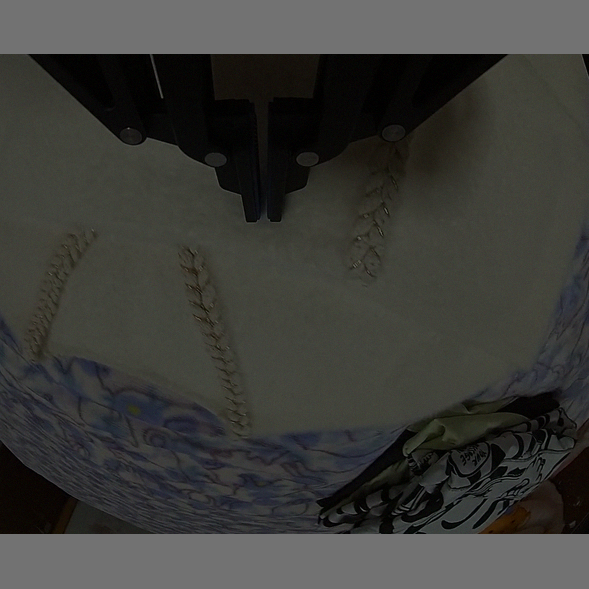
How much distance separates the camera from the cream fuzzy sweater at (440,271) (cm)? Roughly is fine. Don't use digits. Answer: Twelve centimetres
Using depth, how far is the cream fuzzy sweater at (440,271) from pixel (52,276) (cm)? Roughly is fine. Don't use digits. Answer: Twenty-three centimetres
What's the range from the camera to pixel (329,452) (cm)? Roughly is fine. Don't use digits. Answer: Twenty-three centimetres
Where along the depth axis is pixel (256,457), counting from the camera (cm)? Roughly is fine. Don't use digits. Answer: Twenty-three centimetres
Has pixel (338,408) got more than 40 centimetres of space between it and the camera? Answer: No
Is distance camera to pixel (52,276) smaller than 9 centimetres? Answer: No
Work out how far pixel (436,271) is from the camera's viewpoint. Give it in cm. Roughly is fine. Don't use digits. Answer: Twelve centimetres
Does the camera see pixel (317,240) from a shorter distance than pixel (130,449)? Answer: Yes
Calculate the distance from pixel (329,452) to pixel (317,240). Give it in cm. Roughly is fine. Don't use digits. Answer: Twenty centimetres
